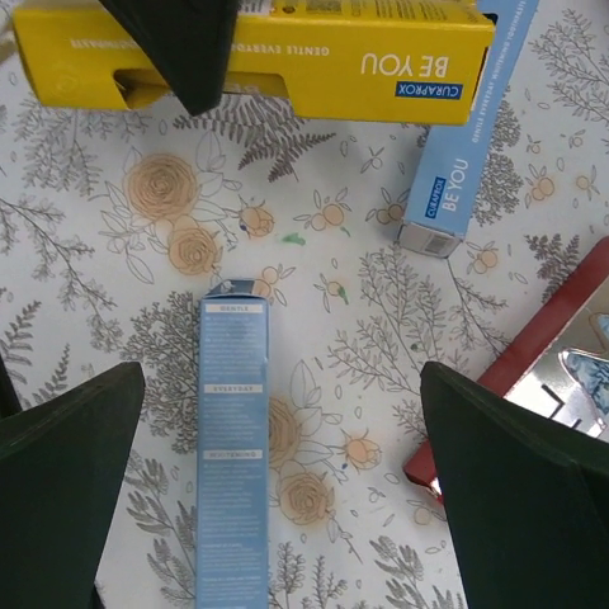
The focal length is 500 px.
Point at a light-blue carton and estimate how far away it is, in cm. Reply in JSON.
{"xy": [234, 470], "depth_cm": 22.7}
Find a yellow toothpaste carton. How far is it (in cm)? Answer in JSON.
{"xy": [259, 61], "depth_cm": 17.4}
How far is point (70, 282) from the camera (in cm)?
26.9
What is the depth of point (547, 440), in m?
0.086
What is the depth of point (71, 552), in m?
0.102
